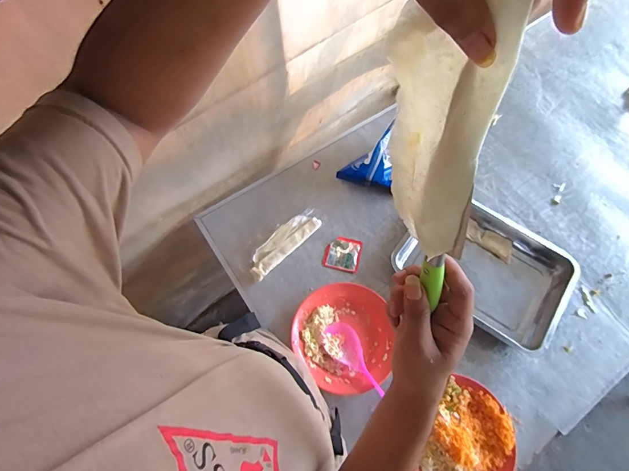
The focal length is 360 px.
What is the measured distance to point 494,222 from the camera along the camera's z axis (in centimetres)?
82.3

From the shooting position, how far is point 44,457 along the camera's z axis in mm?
174

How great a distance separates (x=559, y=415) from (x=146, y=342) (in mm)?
747

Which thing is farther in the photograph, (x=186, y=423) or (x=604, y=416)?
(x=604, y=416)

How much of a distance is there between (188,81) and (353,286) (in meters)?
0.568

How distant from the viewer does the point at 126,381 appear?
240 mm

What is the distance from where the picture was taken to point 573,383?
0.693 meters

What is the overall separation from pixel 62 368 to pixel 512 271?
0.832 m

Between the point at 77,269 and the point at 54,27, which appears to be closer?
the point at 77,269

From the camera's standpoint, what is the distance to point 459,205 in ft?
0.771

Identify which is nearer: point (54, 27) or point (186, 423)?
point (186, 423)

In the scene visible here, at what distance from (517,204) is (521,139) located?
0.192 meters

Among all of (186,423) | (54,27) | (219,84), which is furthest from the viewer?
(219,84)

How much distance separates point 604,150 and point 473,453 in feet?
2.595

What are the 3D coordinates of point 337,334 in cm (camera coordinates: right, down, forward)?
(4.6, 20.2, 73.1)

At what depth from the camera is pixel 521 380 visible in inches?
27.57

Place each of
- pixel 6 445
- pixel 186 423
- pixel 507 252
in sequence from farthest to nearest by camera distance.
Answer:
pixel 507 252 → pixel 186 423 → pixel 6 445

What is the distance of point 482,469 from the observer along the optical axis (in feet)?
2.052

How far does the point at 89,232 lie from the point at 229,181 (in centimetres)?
59.3

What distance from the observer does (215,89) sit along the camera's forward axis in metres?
0.596

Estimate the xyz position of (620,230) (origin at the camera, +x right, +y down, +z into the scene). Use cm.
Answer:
(70.4, -1.2, 81.1)

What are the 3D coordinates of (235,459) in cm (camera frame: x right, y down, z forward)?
(-5.9, 16.8, 26.9)

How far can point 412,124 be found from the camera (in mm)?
265
